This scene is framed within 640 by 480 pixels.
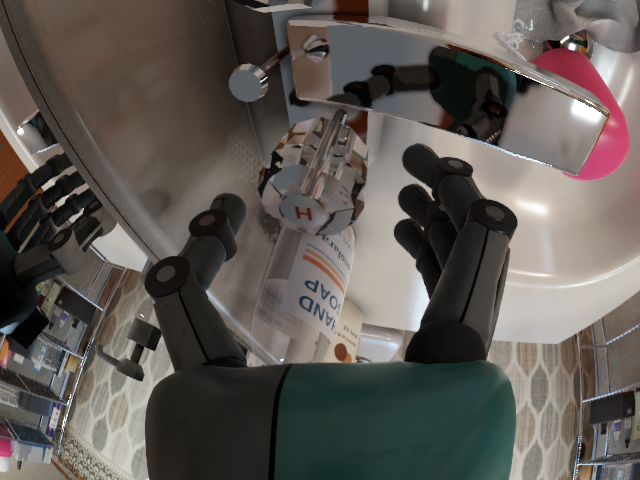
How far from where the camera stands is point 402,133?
0.516 feet

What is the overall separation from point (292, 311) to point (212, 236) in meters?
0.083

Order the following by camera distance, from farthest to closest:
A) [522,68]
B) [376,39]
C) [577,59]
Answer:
1. [577,59]
2. [376,39]
3. [522,68]

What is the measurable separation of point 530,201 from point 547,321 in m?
0.188

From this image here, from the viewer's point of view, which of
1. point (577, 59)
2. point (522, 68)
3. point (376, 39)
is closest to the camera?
point (522, 68)

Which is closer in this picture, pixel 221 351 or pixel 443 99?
pixel 221 351

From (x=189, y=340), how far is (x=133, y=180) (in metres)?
0.067

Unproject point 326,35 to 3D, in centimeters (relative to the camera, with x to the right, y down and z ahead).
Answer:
(0.2, -7.7, 8.6)

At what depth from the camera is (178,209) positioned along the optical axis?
0.120m

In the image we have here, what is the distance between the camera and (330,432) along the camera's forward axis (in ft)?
0.092

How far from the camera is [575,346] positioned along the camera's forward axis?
971mm

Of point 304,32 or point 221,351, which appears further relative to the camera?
point 304,32

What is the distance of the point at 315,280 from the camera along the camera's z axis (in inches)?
7.11

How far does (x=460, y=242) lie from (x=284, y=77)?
111mm

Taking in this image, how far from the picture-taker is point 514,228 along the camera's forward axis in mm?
61

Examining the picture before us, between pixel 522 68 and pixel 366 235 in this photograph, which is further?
pixel 366 235

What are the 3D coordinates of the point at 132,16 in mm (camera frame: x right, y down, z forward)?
(-68, -82, 62)

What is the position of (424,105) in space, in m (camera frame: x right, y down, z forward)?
(0.038, -0.049, 0.090)

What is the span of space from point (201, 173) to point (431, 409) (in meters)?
0.140

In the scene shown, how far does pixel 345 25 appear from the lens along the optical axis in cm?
8.0

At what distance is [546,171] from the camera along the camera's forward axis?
241 mm

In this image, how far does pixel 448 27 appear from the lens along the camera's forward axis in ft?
0.376
